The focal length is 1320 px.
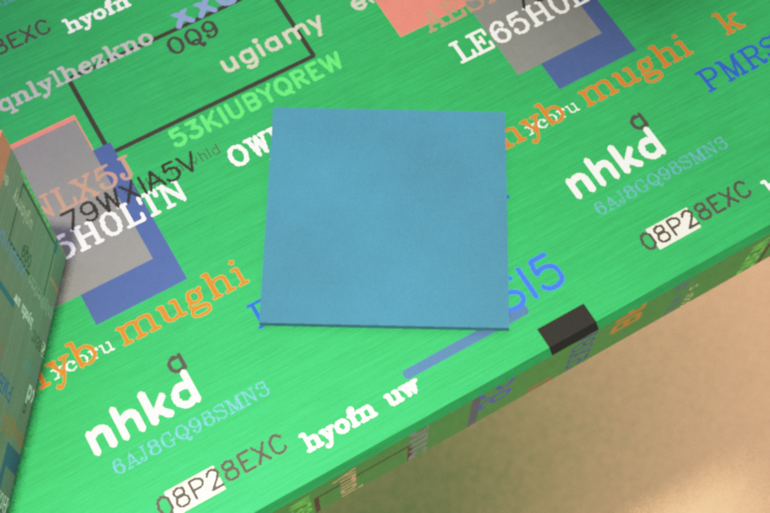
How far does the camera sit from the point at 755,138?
41.2cm

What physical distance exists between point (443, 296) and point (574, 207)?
0.05 m

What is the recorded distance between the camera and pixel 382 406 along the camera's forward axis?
37.4 centimetres

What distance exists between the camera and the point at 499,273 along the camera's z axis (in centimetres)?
38.9

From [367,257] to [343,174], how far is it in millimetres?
29

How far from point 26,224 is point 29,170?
2.29 inches

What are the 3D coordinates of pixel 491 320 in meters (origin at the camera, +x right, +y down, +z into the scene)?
(0.031, 0.019, 0.383)

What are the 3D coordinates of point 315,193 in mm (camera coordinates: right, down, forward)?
(-21, -19, 400)

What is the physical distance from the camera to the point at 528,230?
398 mm

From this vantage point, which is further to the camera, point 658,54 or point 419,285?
point 658,54

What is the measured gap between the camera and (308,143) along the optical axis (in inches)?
16.03

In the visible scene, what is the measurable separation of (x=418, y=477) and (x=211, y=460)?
896 millimetres

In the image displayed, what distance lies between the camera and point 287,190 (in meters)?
0.40

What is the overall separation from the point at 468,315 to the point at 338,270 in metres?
0.04

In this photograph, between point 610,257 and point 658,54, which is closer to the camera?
point 610,257

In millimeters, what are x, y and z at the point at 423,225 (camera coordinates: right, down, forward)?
(12, -9, 396)

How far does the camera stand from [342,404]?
0.38m

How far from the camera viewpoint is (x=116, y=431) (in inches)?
14.60

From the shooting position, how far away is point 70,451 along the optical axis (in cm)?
36.8

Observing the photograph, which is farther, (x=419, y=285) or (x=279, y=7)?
(x=279, y=7)

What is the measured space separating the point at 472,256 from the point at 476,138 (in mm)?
41
